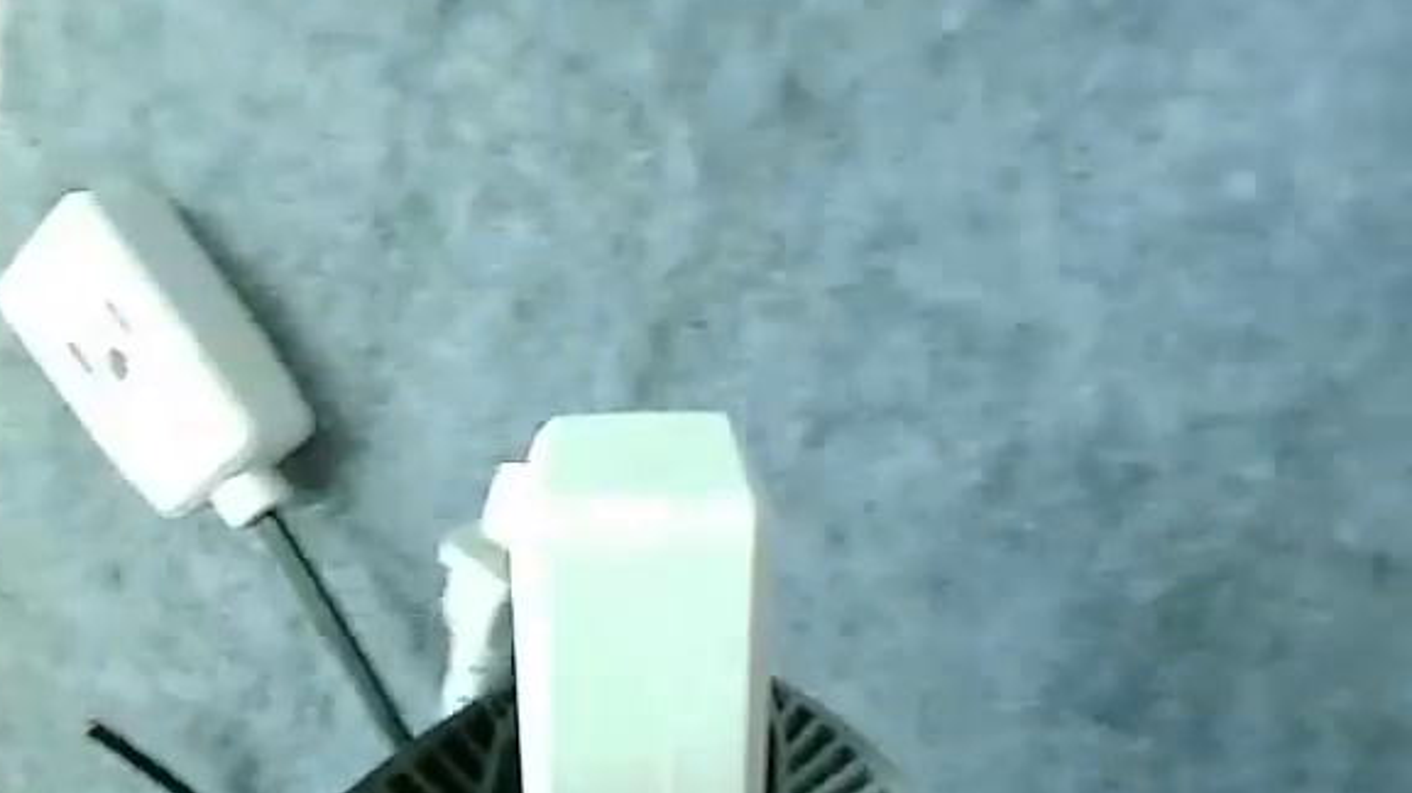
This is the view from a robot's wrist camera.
**distance from camera to the white corded block, in m?**
0.100

**Before I do anything, I need to know how wide the white outlet socket is. Use m.**
0.035

**Sanity check: how long is the white outlet socket really, in m?**
0.052

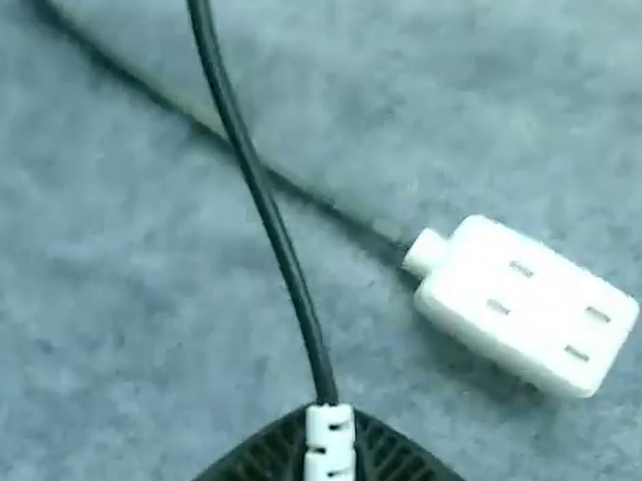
**distance from camera to the white two-prong plug, in m?**
0.112

**Before I do anything, I need to know how wide the white socket block is. Use m.**
0.032

**Sanity check: how long is the white socket block really, in m?**
0.057

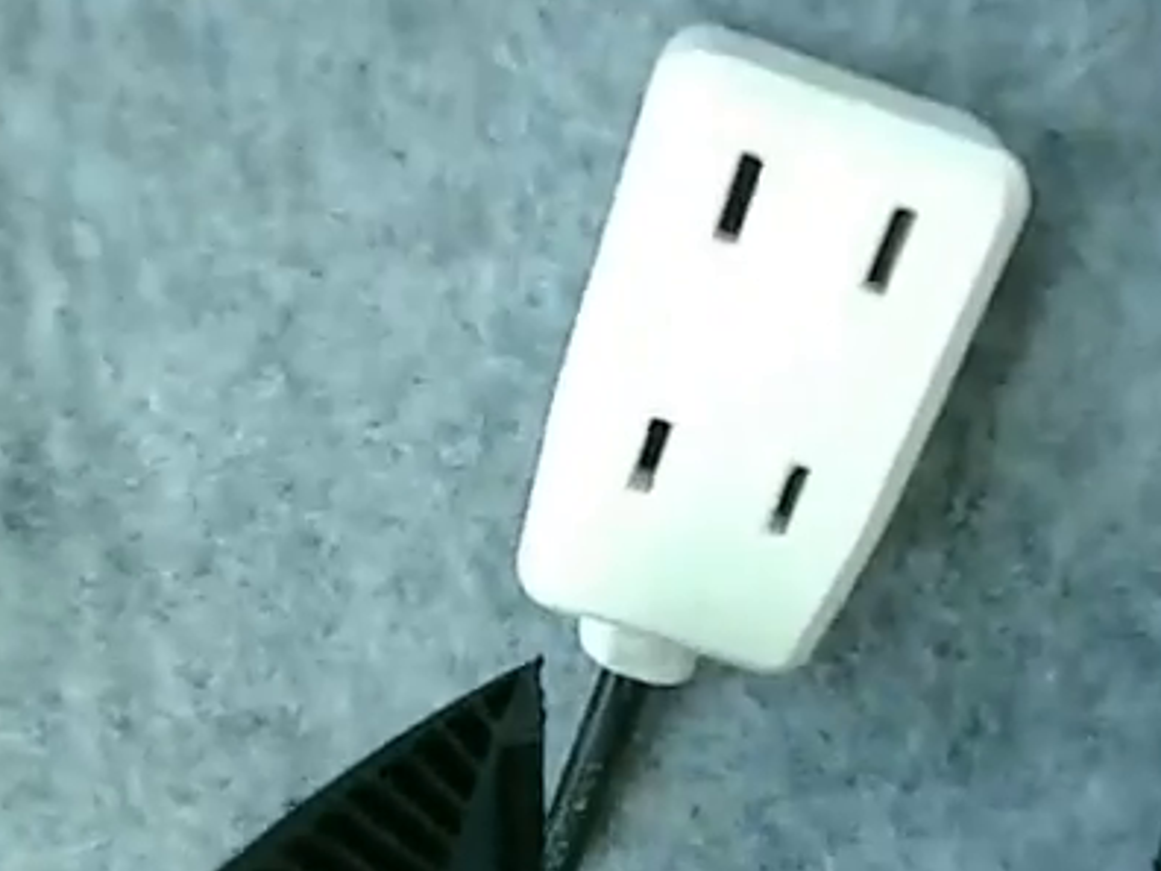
**distance from camera to the white two-outlet socket block, in m?**
0.110

**Before I do anything, I need to know how wide the white two-outlet socket block is. Use m.**
0.031

**Sanity check: how long is the white two-outlet socket block really, in m?**
0.060

